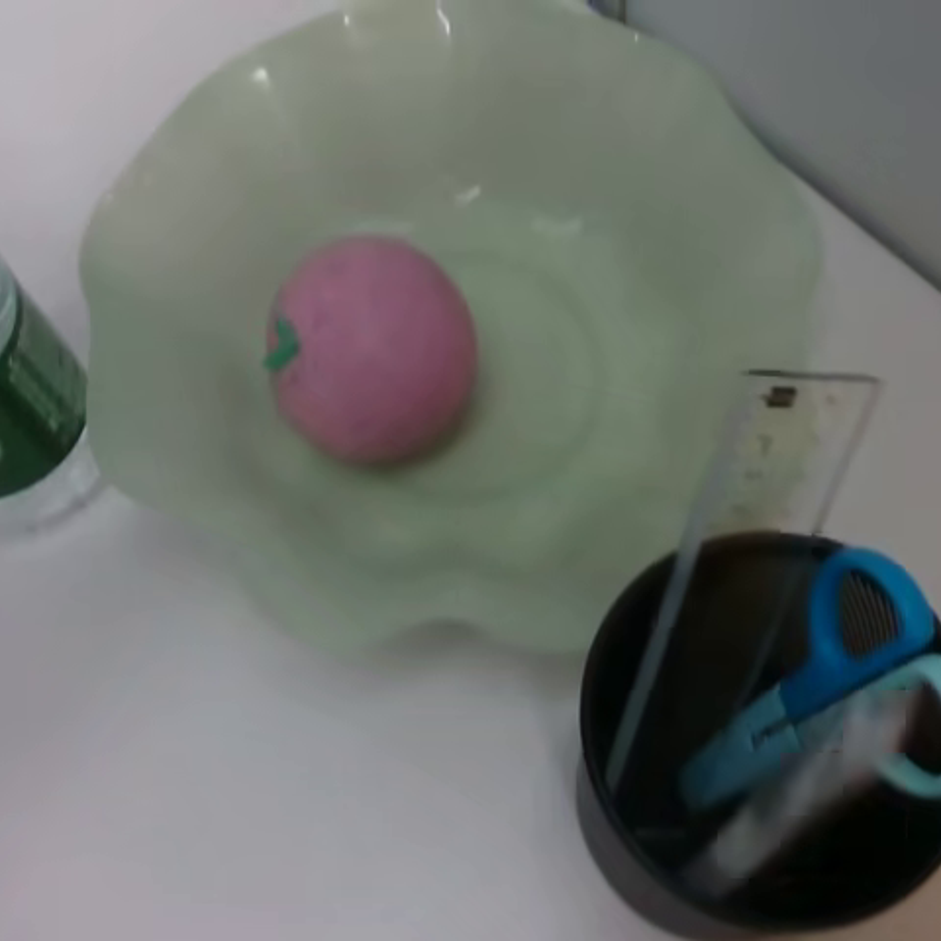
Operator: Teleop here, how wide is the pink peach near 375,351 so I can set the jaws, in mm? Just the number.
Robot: 61
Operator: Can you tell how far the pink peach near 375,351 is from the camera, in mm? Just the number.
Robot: 335
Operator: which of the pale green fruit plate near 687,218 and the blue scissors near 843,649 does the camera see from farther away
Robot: pale green fruit plate
